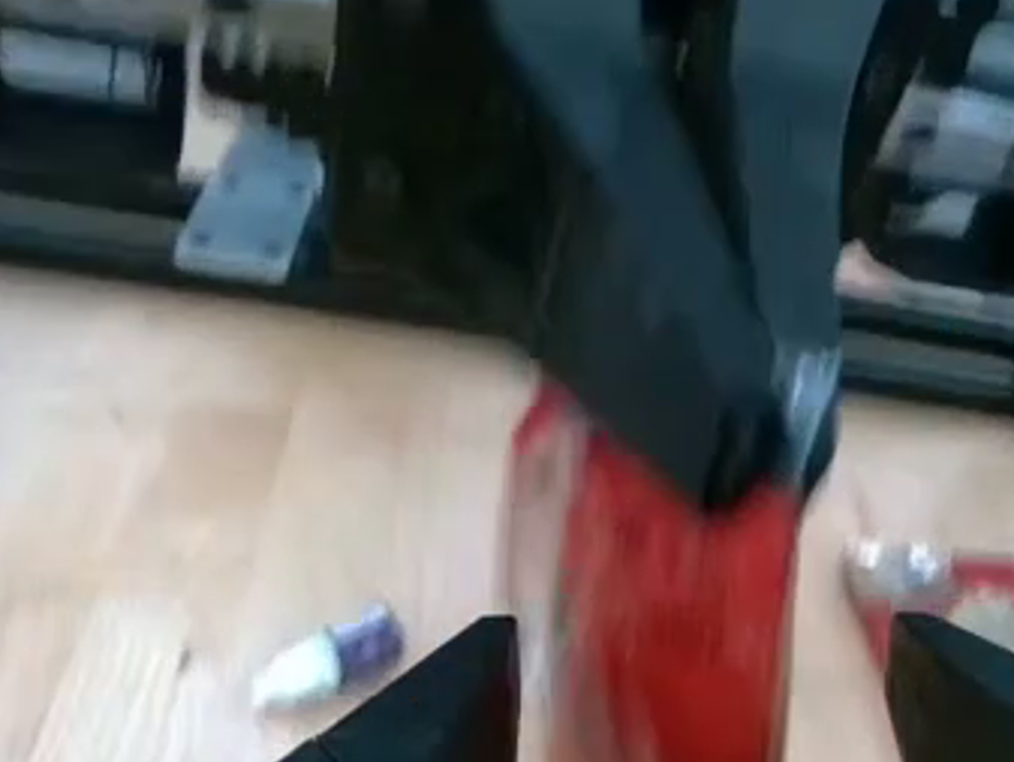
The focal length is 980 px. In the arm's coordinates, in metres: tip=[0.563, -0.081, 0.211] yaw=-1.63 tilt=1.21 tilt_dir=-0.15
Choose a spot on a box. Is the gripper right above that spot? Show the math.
Box: at (657, 676)
Spot straight below the gripper: (699, 647)
Error right in the picture ≈ -0.009 m
Error up in the picture ≈ -0.016 m
Picture right, in the arm's axes = (cos(yaw), sin(yaw)) = (cos(-1.63), sin(-1.63)) = (-0.059, -0.998)
Picture up, in the arm's axes = (-sin(yaw), cos(yaw)) = (0.998, -0.059)
Move = error right × picture right + error up × picture up = -0.009 × (-0.059, -0.998) + (-0.016) × (0.998, -0.059) = (-0.015, 0.010) m
Target = tip + move = (0.563, -0.081) + (-0.015, 0.010) = (0.548, -0.071) m
Distance to move = √((-0.015)² + 0.010²) = 0.018 m
Lined up (within 0.02 m)? 0.018 < 0.02, so yes
